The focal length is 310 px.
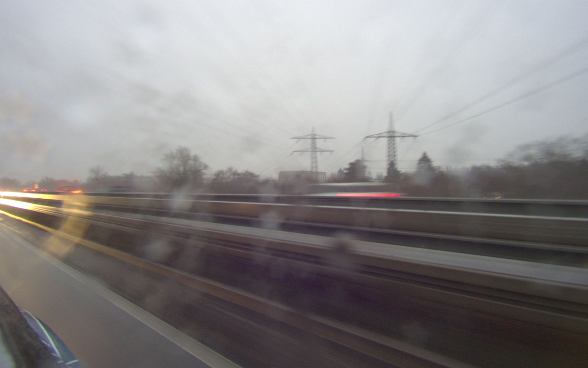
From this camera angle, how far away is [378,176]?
13.7 ft

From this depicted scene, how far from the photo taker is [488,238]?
248 cm

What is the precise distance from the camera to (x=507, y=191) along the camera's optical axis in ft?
11.0

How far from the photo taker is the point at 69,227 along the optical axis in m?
9.40

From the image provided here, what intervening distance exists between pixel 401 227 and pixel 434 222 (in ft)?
1.08

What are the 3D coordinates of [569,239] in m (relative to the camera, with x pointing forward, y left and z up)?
(2.13, -1.95, -0.38)

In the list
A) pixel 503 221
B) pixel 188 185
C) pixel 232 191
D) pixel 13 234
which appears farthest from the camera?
pixel 188 185

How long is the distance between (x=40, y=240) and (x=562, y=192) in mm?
11360

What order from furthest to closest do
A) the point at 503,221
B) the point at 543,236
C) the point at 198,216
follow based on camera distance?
the point at 198,216 > the point at 503,221 > the point at 543,236

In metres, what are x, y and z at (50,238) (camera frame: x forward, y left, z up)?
(9.04, 7.08, -1.60)

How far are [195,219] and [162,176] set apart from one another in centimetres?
7174

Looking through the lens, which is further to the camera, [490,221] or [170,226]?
[170,226]

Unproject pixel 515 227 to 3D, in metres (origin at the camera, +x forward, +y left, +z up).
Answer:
(2.32, -1.72, -0.33)

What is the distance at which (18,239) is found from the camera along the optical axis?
9.06 metres

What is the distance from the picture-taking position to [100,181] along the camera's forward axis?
6378 cm

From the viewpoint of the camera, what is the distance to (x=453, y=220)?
8.51 feet

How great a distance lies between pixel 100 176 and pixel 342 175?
70459 mm

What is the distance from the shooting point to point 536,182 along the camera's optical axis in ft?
10.7

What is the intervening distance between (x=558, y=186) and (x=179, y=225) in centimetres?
1012

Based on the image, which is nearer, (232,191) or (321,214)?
(321,214)

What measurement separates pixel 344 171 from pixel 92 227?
27.9 feet

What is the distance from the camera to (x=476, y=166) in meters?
3.38

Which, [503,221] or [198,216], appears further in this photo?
[198,216]
